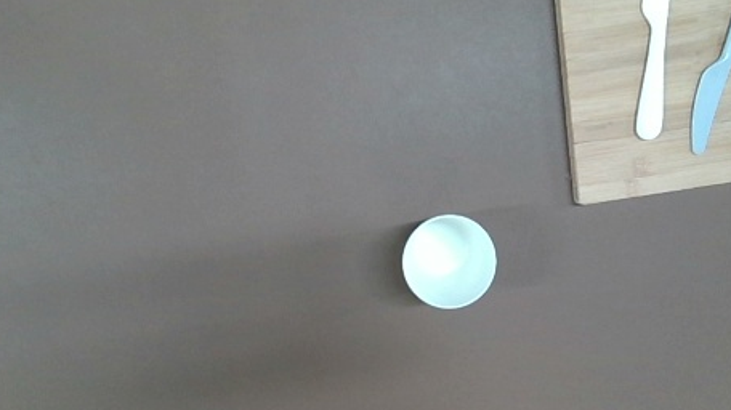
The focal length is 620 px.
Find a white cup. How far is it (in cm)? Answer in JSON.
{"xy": [448, 253], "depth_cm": 56.0}
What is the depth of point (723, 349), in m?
0.608
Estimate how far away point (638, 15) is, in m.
0.523
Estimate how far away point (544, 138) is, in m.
0.561
